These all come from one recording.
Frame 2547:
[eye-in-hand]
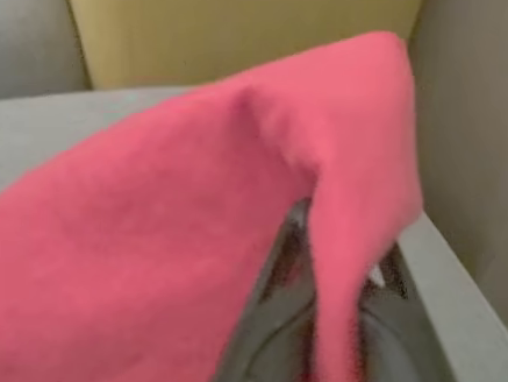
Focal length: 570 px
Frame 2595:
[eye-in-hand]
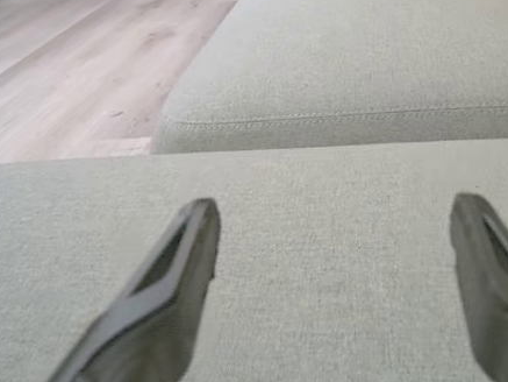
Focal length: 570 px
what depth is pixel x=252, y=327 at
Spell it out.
twenty-nine centimetres
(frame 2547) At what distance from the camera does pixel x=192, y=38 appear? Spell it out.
forty-six centimetres
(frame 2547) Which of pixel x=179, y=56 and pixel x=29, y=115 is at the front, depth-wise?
pixel x=29, y=115
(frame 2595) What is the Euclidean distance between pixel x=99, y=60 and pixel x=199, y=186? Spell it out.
one hundred sixty-six centimetres
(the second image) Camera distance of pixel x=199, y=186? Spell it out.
forty-three centimetres
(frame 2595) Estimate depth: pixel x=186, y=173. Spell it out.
forty-six centimetres
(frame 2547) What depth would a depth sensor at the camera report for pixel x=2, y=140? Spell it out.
thirty-five centimetres
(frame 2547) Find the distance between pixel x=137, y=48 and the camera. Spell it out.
forty-eight centimetres
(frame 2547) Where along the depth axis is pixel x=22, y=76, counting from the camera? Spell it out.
fifty-one centimetres
